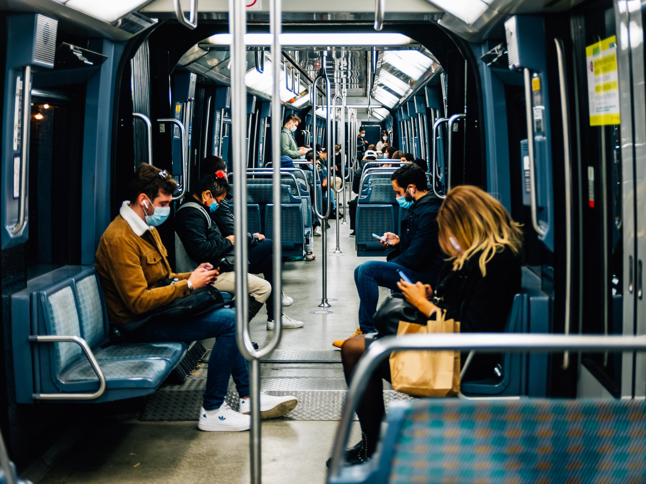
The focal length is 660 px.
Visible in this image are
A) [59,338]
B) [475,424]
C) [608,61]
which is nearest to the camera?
[475,424]

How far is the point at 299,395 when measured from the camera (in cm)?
415

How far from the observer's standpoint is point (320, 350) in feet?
16.7

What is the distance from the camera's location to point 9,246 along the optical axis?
3018mm

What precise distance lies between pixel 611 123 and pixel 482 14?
1.23 m

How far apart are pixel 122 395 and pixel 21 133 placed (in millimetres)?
1316

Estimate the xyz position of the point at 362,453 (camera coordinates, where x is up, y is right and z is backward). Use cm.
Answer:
(-100, 18, -311)

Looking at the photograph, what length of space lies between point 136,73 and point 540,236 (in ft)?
9.72

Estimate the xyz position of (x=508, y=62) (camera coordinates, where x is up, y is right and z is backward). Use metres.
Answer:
(0.94, 0.97, -3.43)

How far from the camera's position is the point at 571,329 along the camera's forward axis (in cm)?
315

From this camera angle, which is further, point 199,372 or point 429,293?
point 199,372

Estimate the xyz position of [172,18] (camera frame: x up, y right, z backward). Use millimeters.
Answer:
(1382, -926, -4064)

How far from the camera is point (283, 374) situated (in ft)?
14.8

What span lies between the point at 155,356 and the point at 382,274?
1894 mm

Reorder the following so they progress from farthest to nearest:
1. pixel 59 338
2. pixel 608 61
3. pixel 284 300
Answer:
pixel 284 300, pixel 59 338, pixel 608 61

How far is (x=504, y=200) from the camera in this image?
4083 millimetres

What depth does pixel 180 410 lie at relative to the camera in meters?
3.90

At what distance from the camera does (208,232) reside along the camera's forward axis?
468 cm

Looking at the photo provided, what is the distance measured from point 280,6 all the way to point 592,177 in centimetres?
156

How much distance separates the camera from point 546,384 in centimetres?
329

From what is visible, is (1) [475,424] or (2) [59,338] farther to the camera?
(2) [59,338]

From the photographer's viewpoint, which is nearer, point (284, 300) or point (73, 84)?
point (73, 84)

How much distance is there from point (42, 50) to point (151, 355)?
5.22 feet
